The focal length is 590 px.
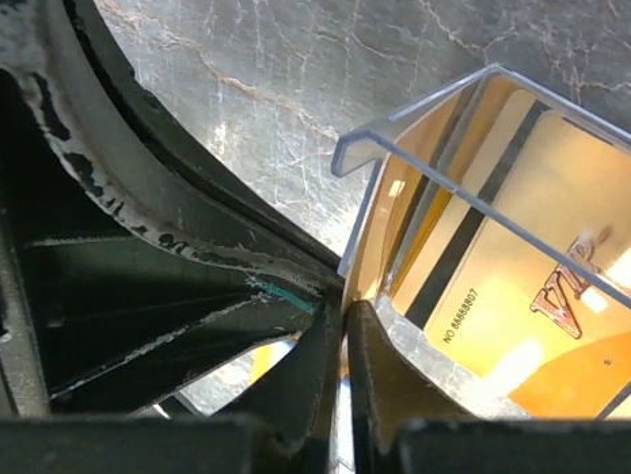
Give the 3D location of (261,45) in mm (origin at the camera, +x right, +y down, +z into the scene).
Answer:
(-17, -62, 193)

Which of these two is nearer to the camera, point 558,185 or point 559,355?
point 558,185

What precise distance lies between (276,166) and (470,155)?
0.084 meters

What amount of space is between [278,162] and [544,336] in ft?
0.353

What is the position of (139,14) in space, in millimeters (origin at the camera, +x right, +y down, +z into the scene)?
(-65, -82, 222)

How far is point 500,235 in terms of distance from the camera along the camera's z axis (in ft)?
0.509

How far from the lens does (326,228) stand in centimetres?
21.2

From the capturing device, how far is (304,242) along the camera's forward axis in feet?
0.471

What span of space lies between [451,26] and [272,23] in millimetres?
62

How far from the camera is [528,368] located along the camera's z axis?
0.171 metres

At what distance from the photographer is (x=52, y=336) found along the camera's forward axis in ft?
0.382

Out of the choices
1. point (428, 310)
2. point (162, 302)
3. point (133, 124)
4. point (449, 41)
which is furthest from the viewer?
point (428, 310)

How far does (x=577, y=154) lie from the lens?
13.8cm

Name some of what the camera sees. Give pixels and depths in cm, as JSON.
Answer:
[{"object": "gold VIP cards", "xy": [607, 269], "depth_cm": 14.2}]

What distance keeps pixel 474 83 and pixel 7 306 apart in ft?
0.381

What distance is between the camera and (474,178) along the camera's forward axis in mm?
150

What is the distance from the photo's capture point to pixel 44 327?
0.115 metres

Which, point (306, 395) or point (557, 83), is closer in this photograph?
point (306, 395)
